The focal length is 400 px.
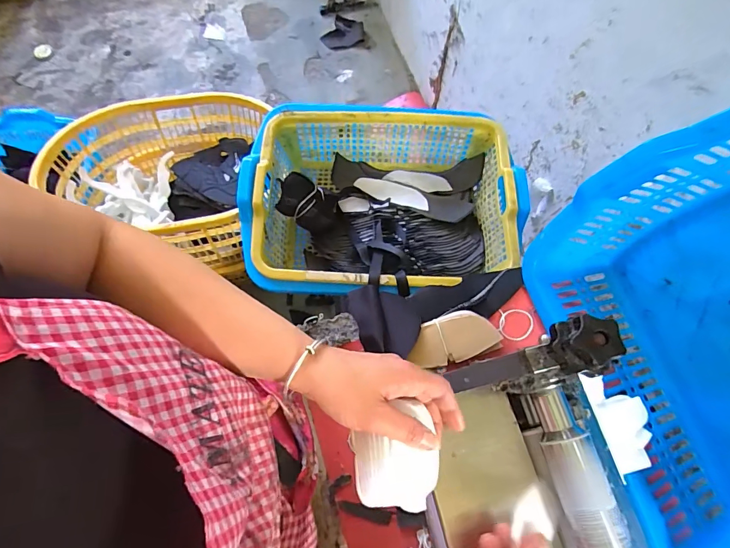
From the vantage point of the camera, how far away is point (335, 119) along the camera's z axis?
806mm

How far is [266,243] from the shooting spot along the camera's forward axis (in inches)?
29.46

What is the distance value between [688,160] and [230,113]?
1.055m

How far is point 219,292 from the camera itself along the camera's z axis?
32.1 centimetres

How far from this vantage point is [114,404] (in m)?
0.167

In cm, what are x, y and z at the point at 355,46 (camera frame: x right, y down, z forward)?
(-4.0, -98.5, 171.6)

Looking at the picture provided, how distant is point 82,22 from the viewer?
163.2 centimetres

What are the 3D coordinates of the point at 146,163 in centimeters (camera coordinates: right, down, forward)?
(-65.8, -33.2, 119.2)

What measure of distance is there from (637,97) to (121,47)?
72.07 inches

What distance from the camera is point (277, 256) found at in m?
0.790

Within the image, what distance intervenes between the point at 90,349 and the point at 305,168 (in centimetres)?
75.4

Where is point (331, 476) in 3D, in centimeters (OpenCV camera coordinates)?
(-4.6, 27.8, 54.3)

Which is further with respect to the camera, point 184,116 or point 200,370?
point 184,116

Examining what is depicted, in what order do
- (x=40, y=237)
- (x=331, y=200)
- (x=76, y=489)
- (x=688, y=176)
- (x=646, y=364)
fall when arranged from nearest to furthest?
(x=76, y=489)
(x=40, y=237)
(x=688, y=176)
(x=646, y=364)
(x=331, y=200)

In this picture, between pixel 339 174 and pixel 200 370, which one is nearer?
pixel 200 370

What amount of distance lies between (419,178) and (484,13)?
549 millimetres

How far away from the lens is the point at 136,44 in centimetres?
165.7

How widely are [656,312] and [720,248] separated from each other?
12.3 cm

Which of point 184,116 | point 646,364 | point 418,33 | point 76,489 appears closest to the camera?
point 76,489

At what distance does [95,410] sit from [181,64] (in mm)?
1823

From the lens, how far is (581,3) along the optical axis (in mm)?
752

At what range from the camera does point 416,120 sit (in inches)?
32.17

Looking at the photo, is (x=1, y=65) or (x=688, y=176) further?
(x=1, y=65)
